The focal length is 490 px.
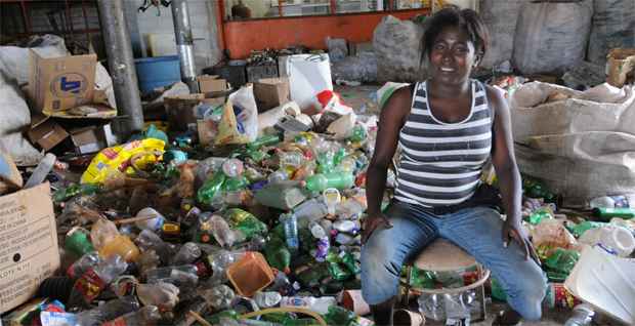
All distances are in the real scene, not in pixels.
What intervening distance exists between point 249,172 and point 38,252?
141 centimetres

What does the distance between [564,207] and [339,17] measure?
280 inches

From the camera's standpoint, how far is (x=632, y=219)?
2693 millimetres

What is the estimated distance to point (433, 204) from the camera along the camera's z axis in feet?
6.07

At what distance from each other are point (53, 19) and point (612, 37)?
7.27 m

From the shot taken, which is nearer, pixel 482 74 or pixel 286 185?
pixel 286 185

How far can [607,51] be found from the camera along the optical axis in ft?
20.6

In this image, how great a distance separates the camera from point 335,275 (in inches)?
93.4

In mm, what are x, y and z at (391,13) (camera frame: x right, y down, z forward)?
(1435, -2880, 9539)

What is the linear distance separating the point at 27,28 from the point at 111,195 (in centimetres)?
407

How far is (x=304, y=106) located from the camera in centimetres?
507

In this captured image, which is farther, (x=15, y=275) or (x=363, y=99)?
(x=363, y=99)

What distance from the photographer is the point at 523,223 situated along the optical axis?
2.66 meters

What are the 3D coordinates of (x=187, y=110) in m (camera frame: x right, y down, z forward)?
(-1.35, -0.55, 5.13)

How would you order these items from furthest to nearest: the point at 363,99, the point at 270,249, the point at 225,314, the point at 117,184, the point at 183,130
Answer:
the point at 363,99, the point at 183,130, the point at 117,184, the point at 270,249, the point at 225,314

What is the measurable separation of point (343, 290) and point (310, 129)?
7.73 feet

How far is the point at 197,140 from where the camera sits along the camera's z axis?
180 inches

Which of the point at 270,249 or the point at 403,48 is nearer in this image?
the point at 270,249

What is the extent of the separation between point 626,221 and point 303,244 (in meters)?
1.72

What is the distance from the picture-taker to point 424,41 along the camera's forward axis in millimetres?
1798

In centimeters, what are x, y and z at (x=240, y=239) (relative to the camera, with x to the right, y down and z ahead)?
(-41, 40, 262)

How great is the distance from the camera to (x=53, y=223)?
221 centimetres

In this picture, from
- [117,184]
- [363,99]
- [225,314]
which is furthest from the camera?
[363,99]
